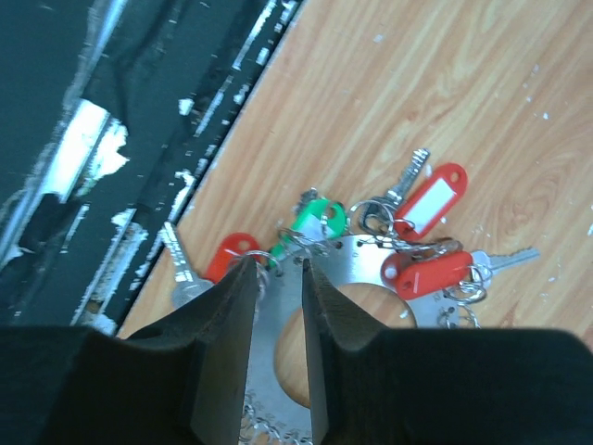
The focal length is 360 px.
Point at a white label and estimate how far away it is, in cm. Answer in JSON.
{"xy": [424, 210], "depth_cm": 19.4}
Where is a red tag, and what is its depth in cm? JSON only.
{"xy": [441, 190], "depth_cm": 19.3}
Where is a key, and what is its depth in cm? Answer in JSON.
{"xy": [190, 286], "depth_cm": 18.6}
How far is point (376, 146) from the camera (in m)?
0.185
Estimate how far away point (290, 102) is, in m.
0.173
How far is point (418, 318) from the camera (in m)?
0.208
